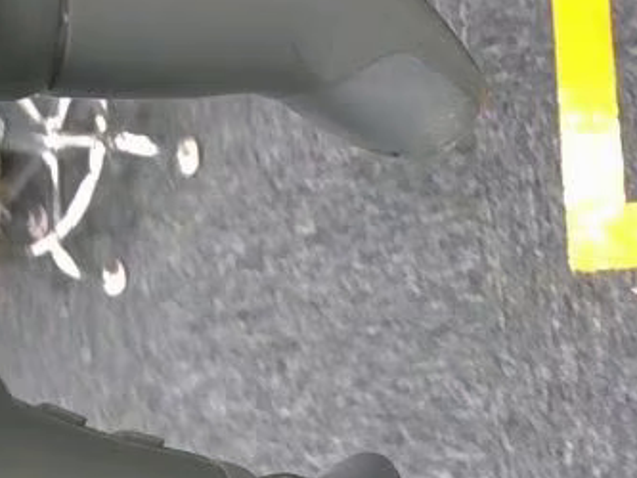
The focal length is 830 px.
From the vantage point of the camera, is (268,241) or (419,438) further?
(268,241)

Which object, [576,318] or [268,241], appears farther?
[268,241]

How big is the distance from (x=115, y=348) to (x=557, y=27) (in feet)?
2.44

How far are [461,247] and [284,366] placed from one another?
277 mm

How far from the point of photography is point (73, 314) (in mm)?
1279

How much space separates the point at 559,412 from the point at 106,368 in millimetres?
693

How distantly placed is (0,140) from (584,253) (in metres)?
0.88

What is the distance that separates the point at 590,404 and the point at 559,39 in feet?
1.20

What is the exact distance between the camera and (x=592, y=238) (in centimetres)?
76.2

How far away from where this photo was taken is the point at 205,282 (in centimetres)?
110.6

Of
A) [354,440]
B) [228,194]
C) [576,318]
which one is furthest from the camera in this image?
[228,194]

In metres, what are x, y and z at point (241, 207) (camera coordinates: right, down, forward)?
(-0.089, -0.038, 1.079)

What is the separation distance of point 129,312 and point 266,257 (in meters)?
0.26

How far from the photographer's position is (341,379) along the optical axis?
943 mm

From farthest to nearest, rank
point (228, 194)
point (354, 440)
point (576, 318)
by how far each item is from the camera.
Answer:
point (228, 194) > point (354, 440) > point (576, 318)

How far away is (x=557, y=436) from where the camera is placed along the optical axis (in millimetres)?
758

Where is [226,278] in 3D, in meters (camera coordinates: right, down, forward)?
(-0.109, 0.051, 1.082)

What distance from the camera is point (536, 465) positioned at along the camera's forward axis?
768 millimetres

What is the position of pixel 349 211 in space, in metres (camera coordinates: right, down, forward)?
(0.039, -0.031, 0.964)

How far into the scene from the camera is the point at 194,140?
3.778 feet

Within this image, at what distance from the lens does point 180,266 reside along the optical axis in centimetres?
114.1

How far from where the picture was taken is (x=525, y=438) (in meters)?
0.78
